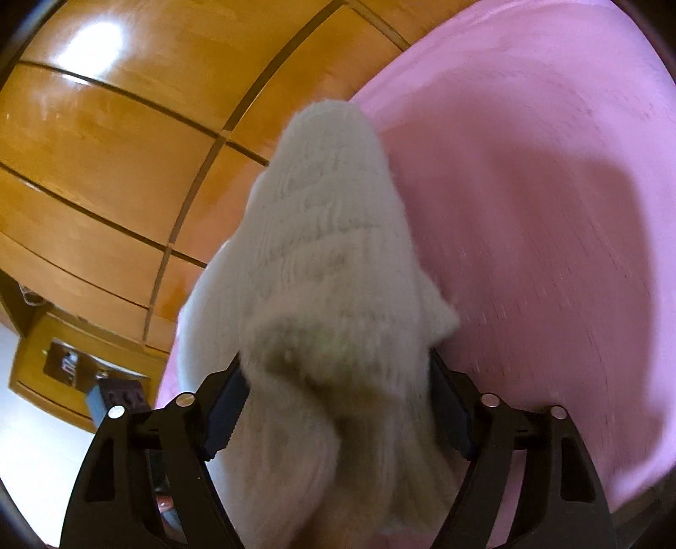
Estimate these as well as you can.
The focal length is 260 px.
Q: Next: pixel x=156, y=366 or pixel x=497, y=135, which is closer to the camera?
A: pixel x=497, y=135
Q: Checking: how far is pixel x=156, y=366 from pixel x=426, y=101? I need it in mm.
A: 2679 millimetres
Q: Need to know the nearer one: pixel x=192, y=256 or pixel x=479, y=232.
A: pixel x=479, y=232
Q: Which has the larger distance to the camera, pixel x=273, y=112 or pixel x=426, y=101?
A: pixel x=273, y=112
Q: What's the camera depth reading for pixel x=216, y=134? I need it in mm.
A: 441 millimetres
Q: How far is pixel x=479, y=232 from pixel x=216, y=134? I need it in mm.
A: 542 millimetres
